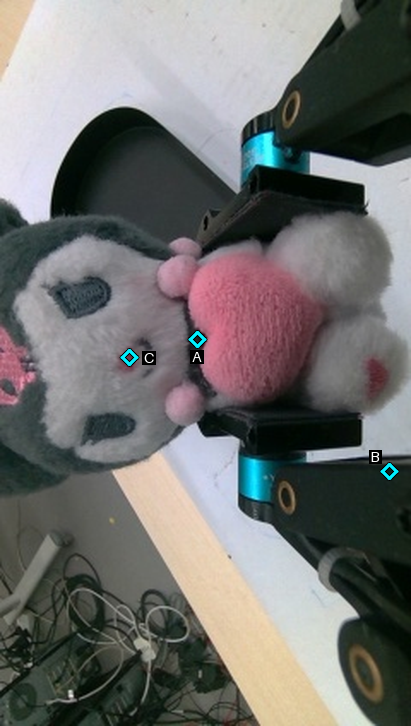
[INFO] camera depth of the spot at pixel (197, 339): 7 centimeters
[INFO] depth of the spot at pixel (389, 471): 5 centimeters
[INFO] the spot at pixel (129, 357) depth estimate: 7 centimeters
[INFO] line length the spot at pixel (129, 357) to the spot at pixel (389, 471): 4 centimeters
